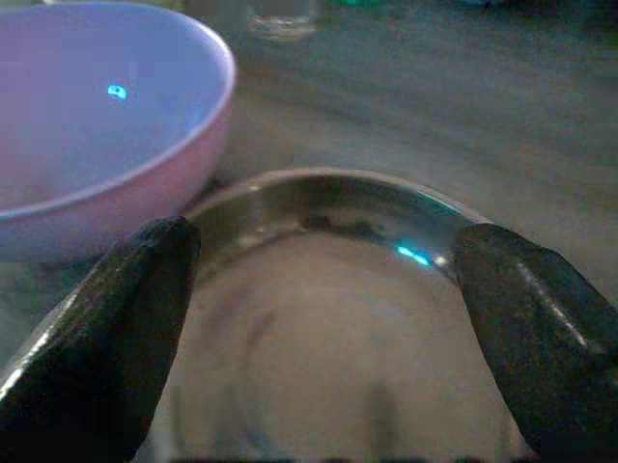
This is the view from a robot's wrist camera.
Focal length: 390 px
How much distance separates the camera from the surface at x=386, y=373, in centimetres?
about 13.8 centimetres
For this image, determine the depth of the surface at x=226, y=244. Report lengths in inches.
about 6.8 inches
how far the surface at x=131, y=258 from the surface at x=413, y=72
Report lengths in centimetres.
about 25.9 centimetres
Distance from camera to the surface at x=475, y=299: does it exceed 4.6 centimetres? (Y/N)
Y
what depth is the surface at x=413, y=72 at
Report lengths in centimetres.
about 27.6 centimetres
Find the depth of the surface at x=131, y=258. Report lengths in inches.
about 2.8 inches
